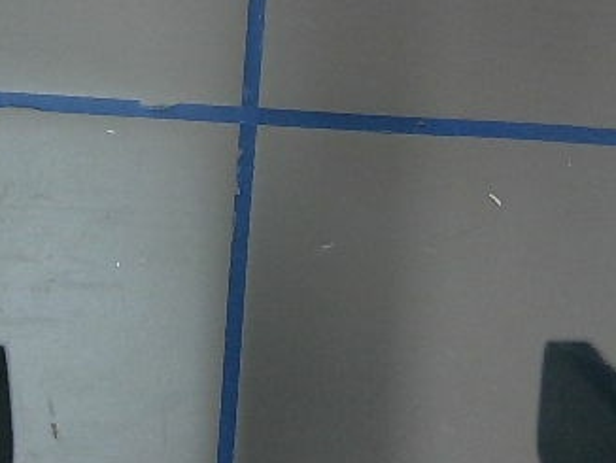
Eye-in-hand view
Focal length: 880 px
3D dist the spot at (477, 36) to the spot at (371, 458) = 25.8 cm
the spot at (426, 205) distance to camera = 53.1 cm
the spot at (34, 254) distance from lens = 50.8 cm
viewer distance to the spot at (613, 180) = 54.2 cm
